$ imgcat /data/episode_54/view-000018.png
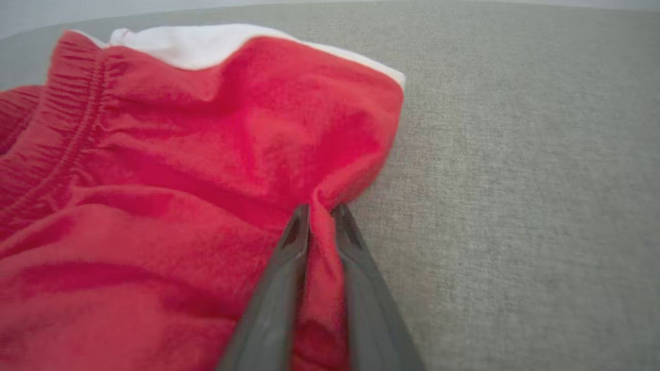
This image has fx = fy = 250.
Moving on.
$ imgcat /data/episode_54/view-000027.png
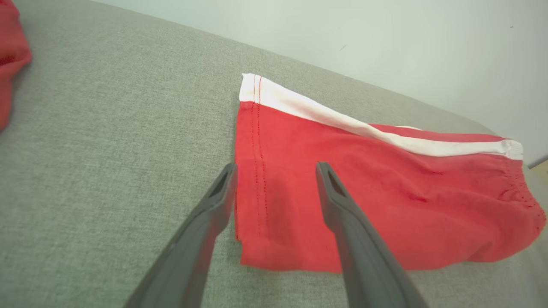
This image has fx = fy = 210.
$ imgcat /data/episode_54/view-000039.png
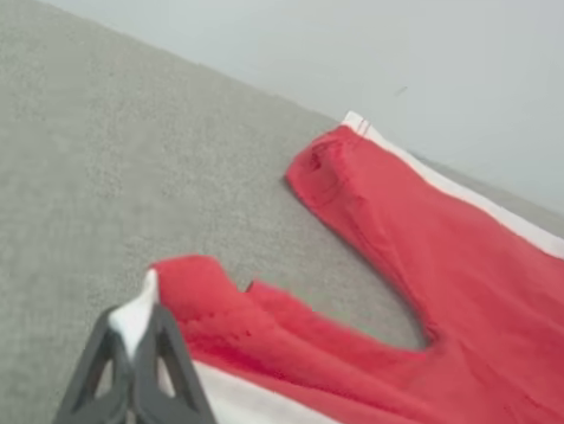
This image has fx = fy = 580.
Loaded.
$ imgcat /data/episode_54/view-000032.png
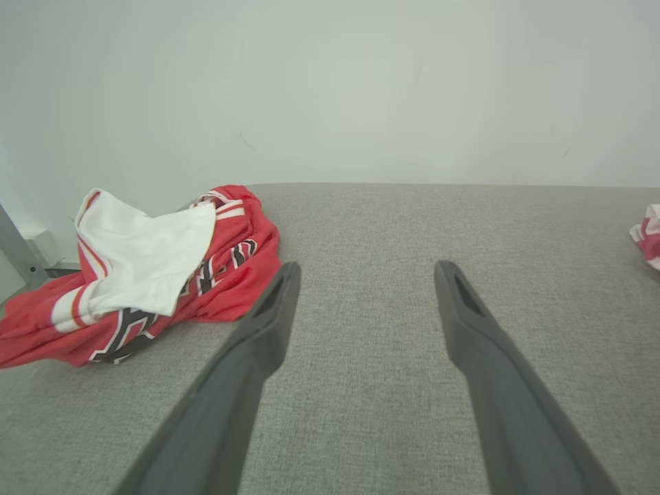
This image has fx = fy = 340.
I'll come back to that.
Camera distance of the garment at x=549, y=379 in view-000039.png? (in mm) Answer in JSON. {"result_mm": 285}
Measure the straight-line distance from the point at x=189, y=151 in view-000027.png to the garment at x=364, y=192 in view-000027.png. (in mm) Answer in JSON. {"result_mm": 147}
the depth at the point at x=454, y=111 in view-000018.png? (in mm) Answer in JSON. {"result_mm": 126}
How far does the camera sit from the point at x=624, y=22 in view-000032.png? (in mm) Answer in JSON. {"result_mm": 447}
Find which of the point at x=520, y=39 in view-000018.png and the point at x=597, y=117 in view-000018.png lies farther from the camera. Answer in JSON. {"result": "point at x=520, y=39 in view-000018.png"}
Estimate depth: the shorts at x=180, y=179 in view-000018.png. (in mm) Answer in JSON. {"result_mm": 110}
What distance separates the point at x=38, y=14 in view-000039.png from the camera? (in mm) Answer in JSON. {"result_mm": 345}
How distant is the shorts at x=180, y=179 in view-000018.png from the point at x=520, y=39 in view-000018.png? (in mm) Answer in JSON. {"result_mm": 214}
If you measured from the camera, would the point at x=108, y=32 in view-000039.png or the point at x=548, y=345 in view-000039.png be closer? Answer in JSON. {"result": "point at x=548, y=345 in view-000039.png"}
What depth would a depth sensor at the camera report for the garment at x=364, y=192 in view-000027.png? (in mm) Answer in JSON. {"result_mm": 179}
